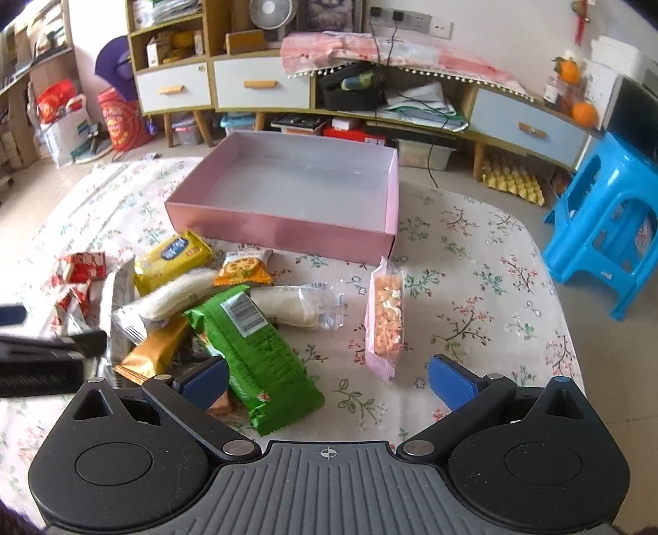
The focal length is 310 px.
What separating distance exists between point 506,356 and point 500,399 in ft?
0.710

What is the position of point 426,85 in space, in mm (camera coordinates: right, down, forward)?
(330, -680, 856)

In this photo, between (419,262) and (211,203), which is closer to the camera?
(419,262)

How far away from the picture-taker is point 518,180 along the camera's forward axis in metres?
1.032

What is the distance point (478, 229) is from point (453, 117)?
70.4 centimetres

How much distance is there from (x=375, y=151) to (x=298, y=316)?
28.2 centimetres

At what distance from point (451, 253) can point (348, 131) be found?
0.836 meters

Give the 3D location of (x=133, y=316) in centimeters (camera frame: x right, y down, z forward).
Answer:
(-15.7, 2.6, 20.9)

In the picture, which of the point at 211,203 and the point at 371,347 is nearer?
the point at 371,347

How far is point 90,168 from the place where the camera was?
1.120m

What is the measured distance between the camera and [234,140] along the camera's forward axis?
417mm

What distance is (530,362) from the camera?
0.244 metres

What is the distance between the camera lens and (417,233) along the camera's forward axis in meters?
0.353

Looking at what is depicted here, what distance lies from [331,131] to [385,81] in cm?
27.2

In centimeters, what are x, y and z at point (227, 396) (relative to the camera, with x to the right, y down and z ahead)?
(-7.4, 8.1, 20.3)

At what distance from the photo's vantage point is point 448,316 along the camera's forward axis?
280 mm

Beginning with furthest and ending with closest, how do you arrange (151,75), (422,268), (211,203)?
1. (151,75)
2. (211,203)
3. (422,268)

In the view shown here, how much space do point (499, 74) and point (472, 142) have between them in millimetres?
341

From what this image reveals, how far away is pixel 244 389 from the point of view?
0.193 metres

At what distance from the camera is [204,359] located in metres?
0.231

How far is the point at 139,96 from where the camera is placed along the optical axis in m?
0.935

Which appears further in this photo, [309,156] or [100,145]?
[100,145]

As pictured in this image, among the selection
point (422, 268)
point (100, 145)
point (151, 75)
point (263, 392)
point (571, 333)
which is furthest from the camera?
point (100, 145)
